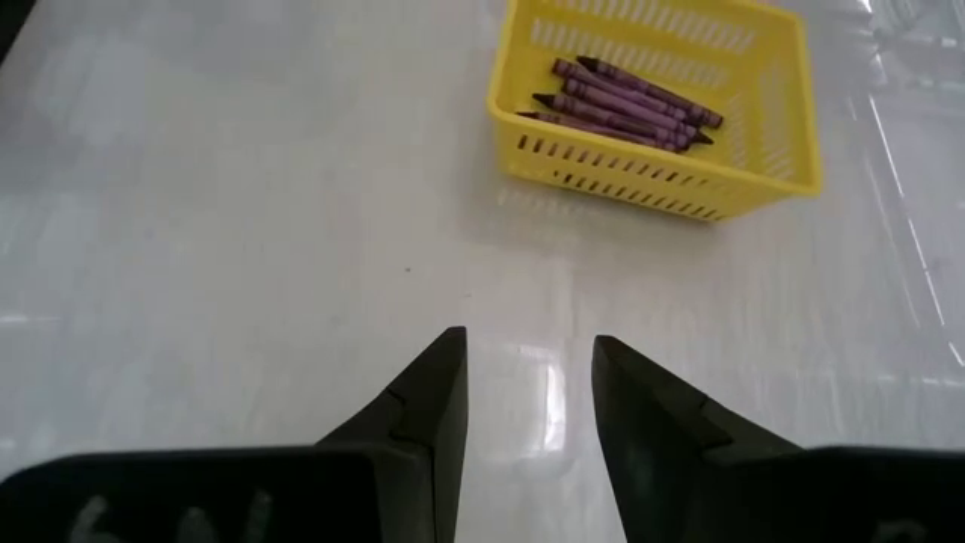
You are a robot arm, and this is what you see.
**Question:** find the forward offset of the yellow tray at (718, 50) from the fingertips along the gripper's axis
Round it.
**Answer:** Roughly 20 cm ahead of the tips.

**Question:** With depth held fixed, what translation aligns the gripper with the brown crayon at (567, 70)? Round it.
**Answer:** Shift it 3 cm right and 7 cm up.

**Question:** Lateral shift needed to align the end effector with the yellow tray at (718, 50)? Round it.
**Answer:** Around 12 cm right.

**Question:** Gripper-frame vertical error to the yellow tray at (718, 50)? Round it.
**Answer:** About 8 cm up.

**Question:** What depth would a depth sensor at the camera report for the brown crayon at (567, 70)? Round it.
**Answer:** Looks like 27 cm.

